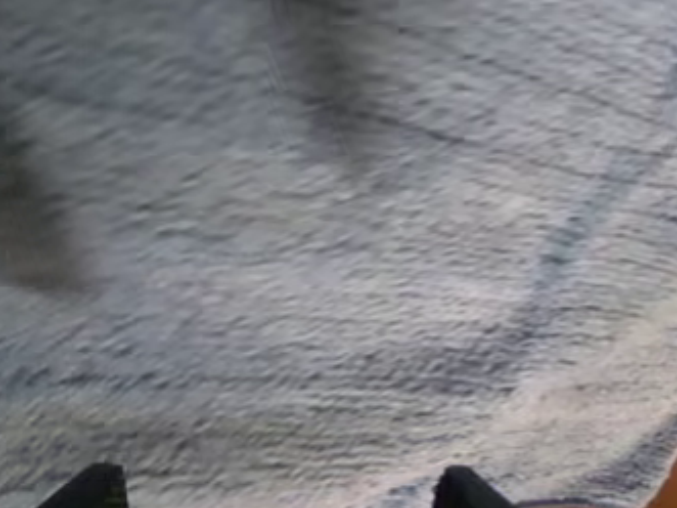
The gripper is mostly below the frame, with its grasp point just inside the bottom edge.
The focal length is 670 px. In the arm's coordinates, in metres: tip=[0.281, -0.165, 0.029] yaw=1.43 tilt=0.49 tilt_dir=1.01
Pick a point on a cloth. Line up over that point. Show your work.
Cloth: at (330, 193)
Going straight down, the gripper lands at: (172, 323)
Error right in the picture ≈ 0.031 m
Error up in the picture ≈ 0.022 m
Picture right, in the arm's axes = (cos(yaw), sin(yaw)) = (cos(1.43), sin(1.43)) = (0.140, 0.990)
Picture up, in the arm's axes = (-sin(yaw), cos(yaw)) = (-0.990, 0.140)
Move = error right × picture right + error up × picture up = 0.031 × (0.140, 0.990) + 0.022 × (-0.990, 0.140) = (-0.017, 0.034) m
New position = tip + move = (0.281, -0.165) + (-0.017, 0.034) = (0.264, -0.131) m
Distance to move = √((-0.017)² + 0.034²) = 0.038 m
Lined up before the move (within 0.02 m)? 0.038 ≥ 0.02, so no
